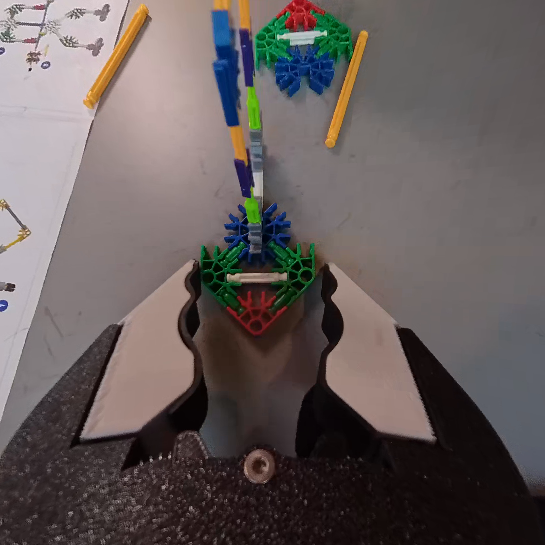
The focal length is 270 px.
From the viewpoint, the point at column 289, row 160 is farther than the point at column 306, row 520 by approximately 134 millimetres.
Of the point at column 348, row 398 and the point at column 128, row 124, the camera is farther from the point at column 128, row 124.
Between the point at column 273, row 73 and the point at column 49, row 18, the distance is 173 millimetres.
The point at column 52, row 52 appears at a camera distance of 203 millimetres.
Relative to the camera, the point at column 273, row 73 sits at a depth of 195 millimetres.
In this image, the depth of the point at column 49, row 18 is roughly 211 millimetres.
